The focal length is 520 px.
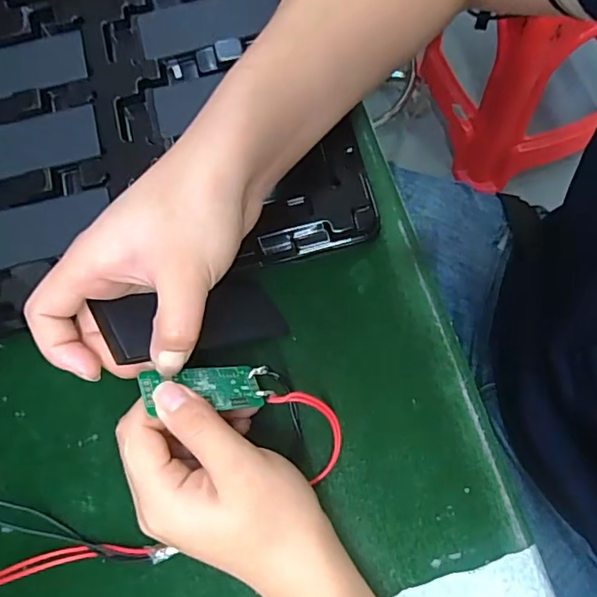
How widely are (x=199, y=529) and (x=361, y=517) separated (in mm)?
96

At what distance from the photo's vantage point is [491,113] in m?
0.99

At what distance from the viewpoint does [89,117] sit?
34.2 centimetres

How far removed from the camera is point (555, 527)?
424 mm

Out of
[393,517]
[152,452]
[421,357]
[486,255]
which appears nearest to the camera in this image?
[152,452]

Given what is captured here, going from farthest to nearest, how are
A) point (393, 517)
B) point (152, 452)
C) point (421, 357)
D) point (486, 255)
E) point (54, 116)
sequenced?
point (486, 255) > point (54, 116) > point (421, 357) > point (393, 517) > point (152, 452)

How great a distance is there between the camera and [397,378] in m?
0.28

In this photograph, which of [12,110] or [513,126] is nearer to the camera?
[12,110]

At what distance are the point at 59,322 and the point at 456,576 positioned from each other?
22.6 centimetres

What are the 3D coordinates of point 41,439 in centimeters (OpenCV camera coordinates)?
(-14.2, 8.1, 29.6)

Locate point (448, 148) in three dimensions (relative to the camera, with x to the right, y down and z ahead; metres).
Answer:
(0.336, -0.326, 1.153)

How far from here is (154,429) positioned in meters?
0.22

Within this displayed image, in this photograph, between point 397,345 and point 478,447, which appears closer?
point 478,447

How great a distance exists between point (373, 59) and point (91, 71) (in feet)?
0.60

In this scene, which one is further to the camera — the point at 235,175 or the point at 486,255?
the point at 486,255

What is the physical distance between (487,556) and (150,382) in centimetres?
18.7

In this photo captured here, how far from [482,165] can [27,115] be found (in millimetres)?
934

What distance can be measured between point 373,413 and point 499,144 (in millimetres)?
904

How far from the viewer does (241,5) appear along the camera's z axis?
36.0 centimetres

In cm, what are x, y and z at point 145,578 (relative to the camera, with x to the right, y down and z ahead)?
(-7.8, 14.7, 26.5)

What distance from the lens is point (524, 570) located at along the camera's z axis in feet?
0.79

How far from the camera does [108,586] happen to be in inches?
10.48

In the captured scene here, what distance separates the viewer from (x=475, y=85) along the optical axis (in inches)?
38.04
